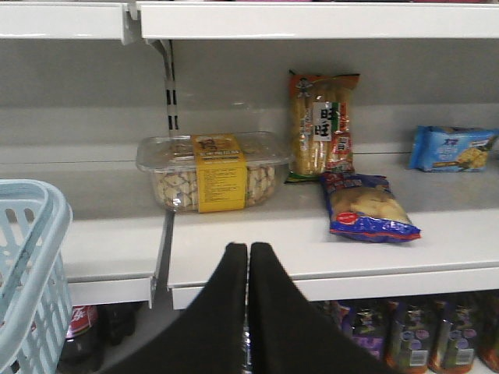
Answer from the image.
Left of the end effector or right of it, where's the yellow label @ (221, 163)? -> left
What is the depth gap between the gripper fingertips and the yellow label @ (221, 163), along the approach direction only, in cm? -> 42.9
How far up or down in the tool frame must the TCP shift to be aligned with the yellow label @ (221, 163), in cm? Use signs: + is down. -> 11.4
